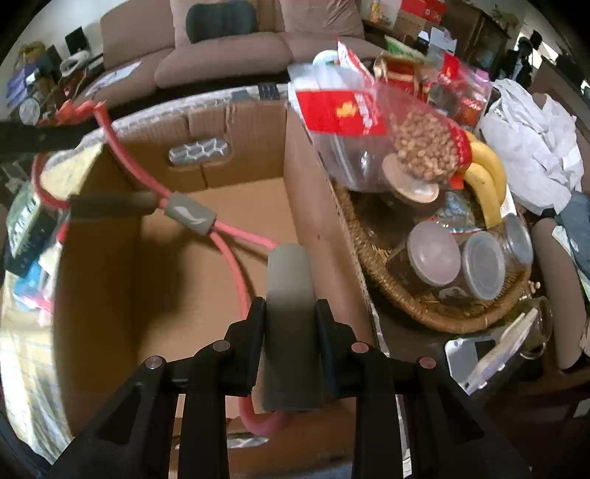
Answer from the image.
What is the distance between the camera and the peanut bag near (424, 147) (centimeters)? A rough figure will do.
The depth is 23 centimeters.
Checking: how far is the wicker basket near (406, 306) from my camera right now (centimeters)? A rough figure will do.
The wicker basket near (406, 306) sits about 21 centimeters away.
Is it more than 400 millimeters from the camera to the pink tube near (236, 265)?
no
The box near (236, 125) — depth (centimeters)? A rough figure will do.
It's 25 centimeters away.
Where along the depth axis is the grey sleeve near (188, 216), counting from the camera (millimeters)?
228 millimeters, roughly.
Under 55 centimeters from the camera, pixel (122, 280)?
yes
